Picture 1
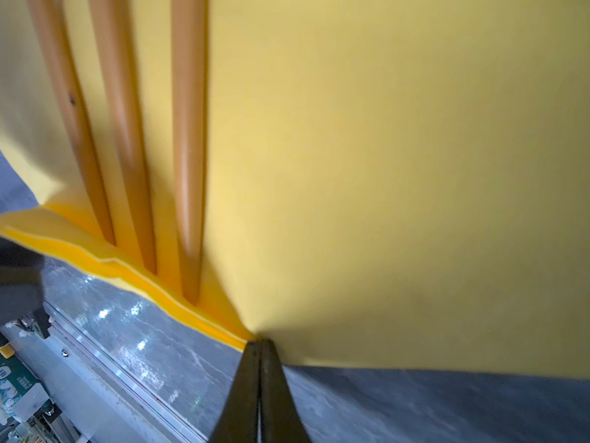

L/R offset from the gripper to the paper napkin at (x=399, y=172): 3 cm right.
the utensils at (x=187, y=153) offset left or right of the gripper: 2 cm left.
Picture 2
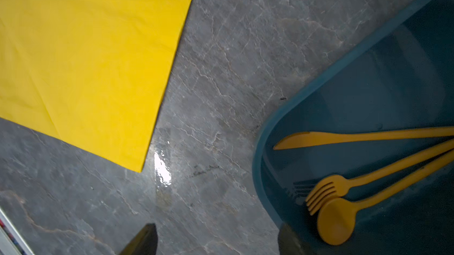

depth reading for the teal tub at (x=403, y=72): 17 cm.
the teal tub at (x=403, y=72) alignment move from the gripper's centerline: 17 cm right, 6 cm up.
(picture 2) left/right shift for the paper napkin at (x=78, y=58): 14 cm left.
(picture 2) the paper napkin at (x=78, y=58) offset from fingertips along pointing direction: 14 cm.
